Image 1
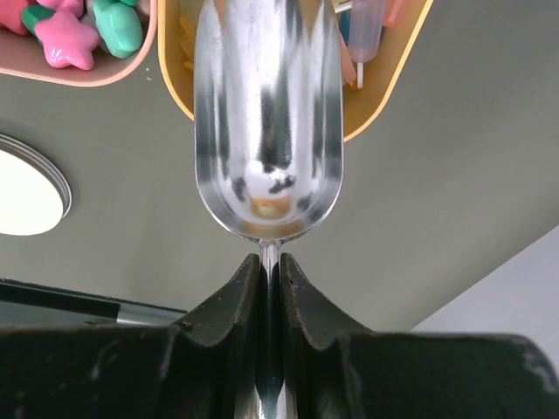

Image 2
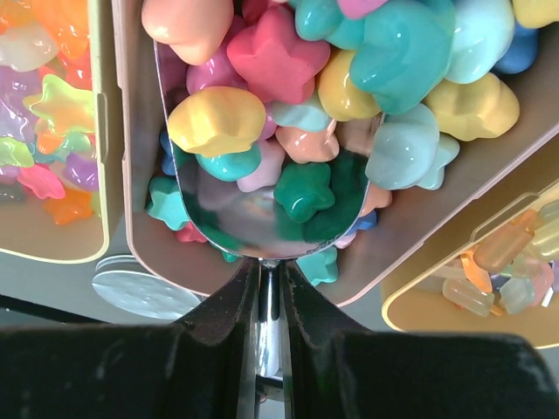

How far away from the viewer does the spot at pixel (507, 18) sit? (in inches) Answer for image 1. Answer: 6.9
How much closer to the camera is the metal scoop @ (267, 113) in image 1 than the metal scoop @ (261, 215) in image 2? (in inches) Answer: 1.4
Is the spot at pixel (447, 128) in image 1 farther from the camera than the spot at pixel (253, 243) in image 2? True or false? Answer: True
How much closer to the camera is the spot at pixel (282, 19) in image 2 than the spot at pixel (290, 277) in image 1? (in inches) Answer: 1.4
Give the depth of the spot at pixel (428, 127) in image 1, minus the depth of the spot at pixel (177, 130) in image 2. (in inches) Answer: 5.4
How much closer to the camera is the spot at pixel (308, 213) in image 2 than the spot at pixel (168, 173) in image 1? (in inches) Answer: 4.1
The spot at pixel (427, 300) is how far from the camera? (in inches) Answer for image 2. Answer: 7.6
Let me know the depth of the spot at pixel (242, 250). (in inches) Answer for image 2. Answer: 5.0
